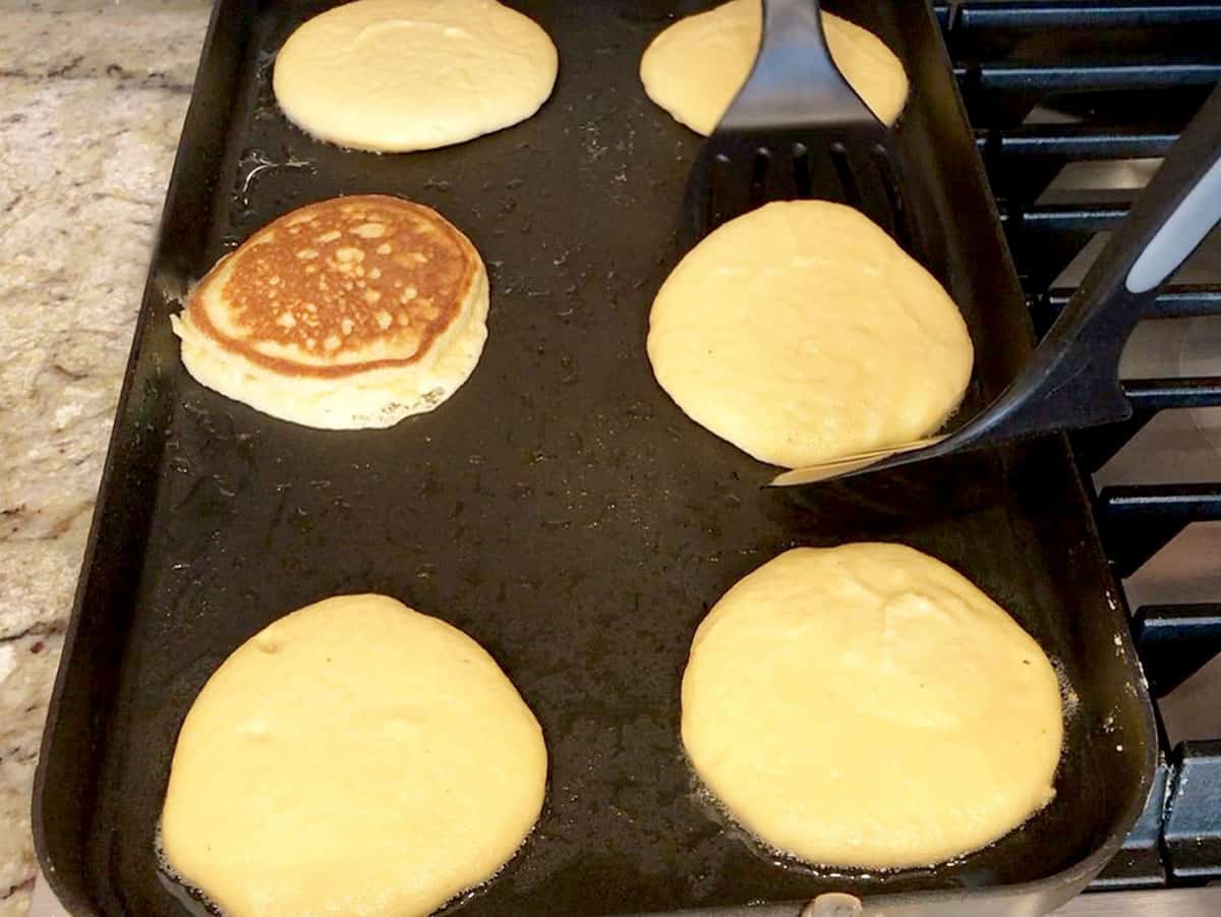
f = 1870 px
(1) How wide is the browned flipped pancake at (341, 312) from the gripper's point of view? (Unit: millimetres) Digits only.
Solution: 102
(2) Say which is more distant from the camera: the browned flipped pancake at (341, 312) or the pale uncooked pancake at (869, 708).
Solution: browned flipped pancake
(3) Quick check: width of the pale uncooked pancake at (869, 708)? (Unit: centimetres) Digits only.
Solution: 10.9
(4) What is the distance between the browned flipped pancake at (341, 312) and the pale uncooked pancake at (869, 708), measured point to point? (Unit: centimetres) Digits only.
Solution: 22.0
